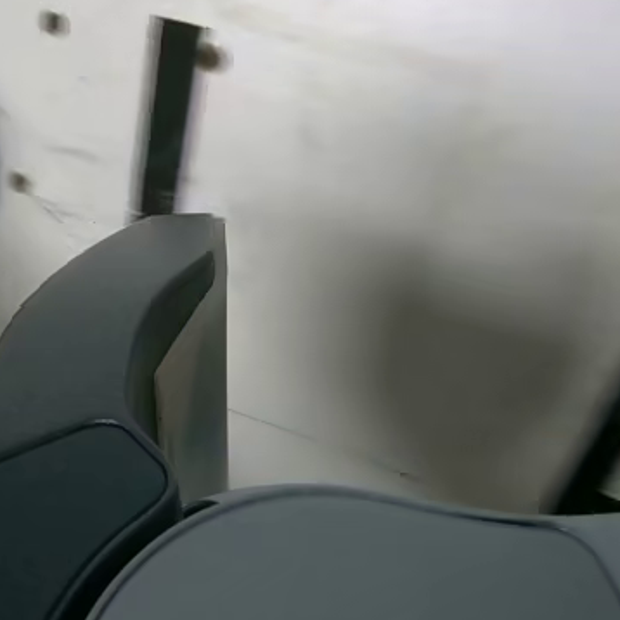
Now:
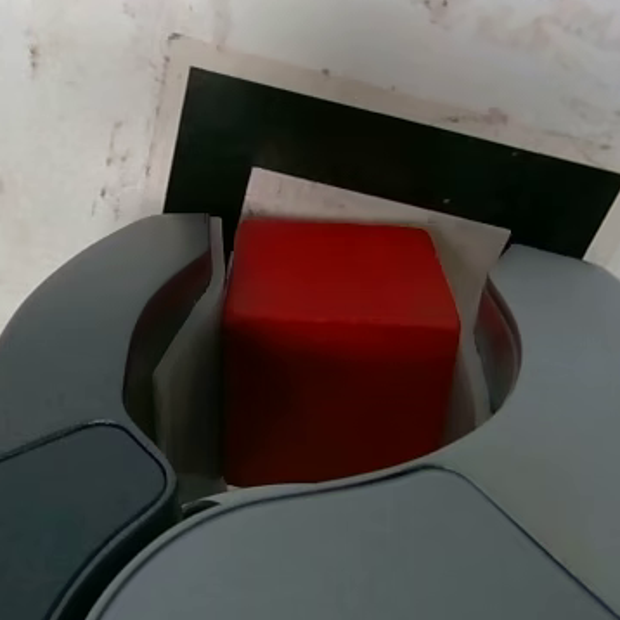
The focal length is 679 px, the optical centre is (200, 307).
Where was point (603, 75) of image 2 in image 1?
out of view
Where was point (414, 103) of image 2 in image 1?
out of view
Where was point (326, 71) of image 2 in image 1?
out of view
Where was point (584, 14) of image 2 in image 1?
out of view
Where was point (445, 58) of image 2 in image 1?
out of view
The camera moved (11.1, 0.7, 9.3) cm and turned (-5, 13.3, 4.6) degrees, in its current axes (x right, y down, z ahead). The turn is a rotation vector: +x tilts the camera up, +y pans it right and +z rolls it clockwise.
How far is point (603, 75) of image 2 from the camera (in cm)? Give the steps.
Match in image 1: out of view, so can't triangulate
Estimated depth ≈ 13.6 cm
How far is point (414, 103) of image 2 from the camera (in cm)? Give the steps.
Match in image 1: out of view, so can't triangulate
Estimated depth ≈ 14.3 cm
